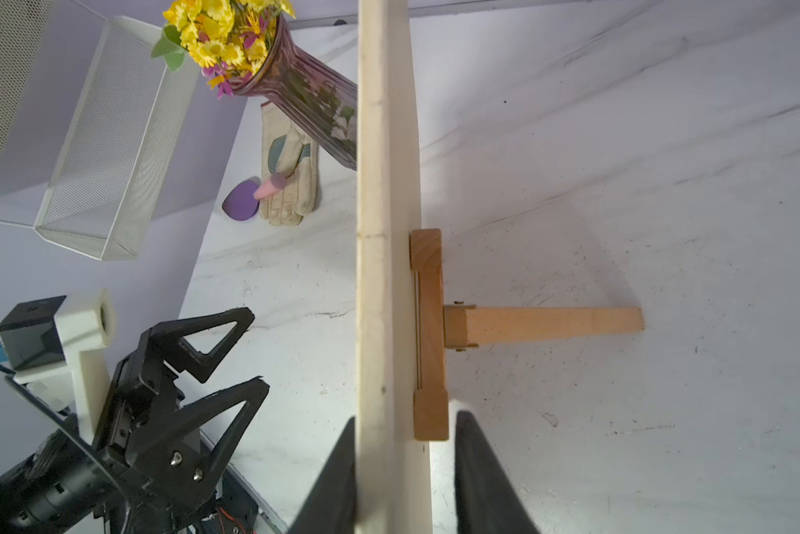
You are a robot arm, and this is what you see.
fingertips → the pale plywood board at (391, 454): 2.7cm
